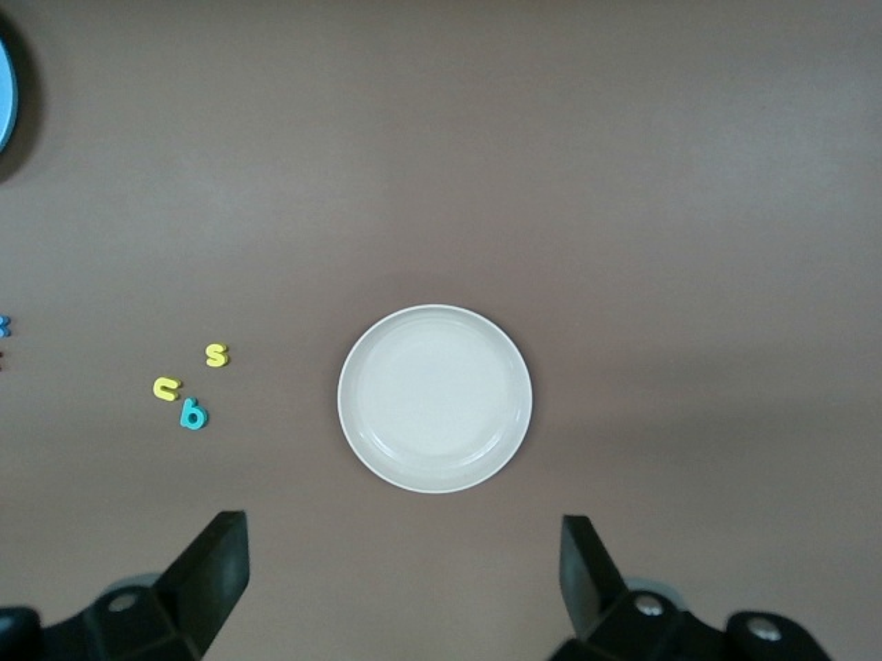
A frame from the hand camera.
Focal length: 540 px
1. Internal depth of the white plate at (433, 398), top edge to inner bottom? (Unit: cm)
1.7
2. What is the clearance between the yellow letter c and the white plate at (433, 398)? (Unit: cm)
17.4
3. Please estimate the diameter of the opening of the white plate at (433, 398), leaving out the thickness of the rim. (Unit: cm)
18.8
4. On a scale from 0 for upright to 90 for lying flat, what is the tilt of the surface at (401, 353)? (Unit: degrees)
86
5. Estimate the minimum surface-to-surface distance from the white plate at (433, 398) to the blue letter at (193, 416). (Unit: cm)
14.9
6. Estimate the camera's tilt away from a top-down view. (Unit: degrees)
8
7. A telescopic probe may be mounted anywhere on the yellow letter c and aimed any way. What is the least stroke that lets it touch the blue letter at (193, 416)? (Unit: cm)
0.9
